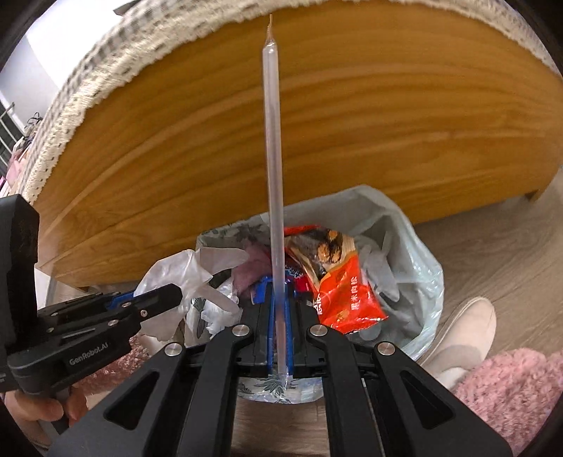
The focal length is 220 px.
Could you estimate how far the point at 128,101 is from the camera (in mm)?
121

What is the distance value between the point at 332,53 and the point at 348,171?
0.429 feet

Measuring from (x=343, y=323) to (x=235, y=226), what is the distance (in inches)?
7.20

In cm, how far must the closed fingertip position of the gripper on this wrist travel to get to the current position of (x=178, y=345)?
7.5

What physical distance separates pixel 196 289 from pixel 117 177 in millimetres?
161

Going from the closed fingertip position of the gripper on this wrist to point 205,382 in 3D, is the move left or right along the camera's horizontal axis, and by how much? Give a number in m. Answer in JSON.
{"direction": "left", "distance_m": 0.024}

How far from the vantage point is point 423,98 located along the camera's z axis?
0.14 m

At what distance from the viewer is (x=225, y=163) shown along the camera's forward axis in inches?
7.89

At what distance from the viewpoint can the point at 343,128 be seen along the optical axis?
0.17 meters

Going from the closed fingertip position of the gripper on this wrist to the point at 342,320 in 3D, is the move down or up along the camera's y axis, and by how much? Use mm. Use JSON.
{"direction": "down", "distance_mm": 52}

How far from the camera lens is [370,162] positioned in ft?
0.69

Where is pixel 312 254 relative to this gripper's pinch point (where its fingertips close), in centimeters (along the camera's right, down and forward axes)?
(3.7, -1.2, 11.5)

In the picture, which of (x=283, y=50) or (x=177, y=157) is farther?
(x=177, y=157)

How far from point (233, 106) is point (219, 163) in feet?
0.21

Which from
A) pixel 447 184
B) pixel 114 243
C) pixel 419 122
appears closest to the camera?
pixel 419 122

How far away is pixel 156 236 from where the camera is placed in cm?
30.4

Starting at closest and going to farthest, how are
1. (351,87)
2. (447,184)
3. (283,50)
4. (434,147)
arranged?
(283,50) → (351,87) → (434,147) → (447,184)

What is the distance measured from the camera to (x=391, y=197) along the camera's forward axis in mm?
264

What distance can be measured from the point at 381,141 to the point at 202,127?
0.17m

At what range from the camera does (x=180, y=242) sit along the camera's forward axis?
1.070ft

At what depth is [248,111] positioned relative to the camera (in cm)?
15.4

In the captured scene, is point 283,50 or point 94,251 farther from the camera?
point 94,251

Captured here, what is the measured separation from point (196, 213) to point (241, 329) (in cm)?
21.9

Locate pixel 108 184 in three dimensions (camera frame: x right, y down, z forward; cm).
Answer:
(-20.5, -5.8, 19.5)

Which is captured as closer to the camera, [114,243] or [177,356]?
[177,356]

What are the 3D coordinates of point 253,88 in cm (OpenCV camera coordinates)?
(-2.0, -10.9, 13.6)

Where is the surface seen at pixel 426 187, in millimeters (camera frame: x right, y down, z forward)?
(204, -63, 247)
